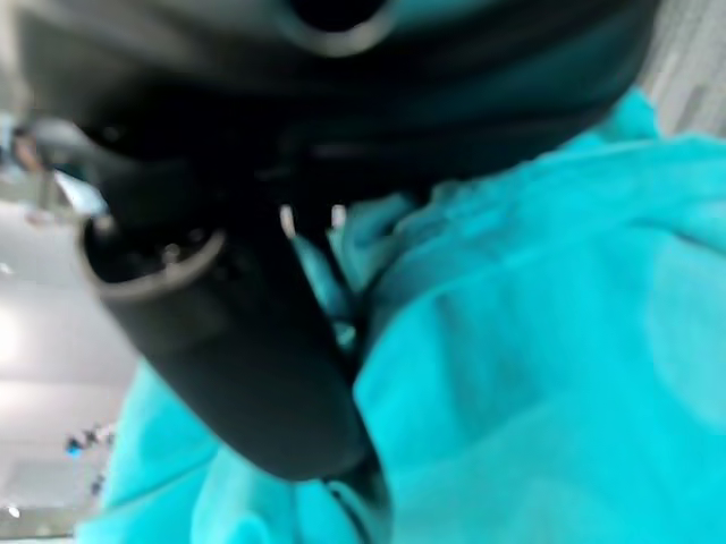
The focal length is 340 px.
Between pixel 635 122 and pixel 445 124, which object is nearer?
pixel 445 124

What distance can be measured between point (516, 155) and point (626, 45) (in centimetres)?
2.7

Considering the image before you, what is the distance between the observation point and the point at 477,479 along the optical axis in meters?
0.082

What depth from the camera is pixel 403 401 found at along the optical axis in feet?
0.273

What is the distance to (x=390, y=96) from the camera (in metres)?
0.060

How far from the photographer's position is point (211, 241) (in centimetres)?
6.0

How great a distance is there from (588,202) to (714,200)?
0.028 m

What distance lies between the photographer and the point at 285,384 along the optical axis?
7.5cm

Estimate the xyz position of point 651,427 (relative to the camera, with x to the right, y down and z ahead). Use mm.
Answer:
(65, 33, 77)

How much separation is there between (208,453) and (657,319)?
0.412 ft

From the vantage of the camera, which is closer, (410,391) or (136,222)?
(136,222)

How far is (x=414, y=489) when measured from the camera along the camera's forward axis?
83 mm

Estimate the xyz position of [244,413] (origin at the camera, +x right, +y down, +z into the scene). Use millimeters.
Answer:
(-27, 29, 77)

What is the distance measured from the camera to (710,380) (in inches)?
2.83

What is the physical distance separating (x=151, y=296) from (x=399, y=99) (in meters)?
0.055

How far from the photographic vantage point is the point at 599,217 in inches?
3.50

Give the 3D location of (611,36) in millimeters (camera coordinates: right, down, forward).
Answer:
(46, -45, 62)

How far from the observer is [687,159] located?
87 mm

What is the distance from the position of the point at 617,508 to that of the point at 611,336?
0.124 feet

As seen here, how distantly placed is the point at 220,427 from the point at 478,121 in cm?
8.9
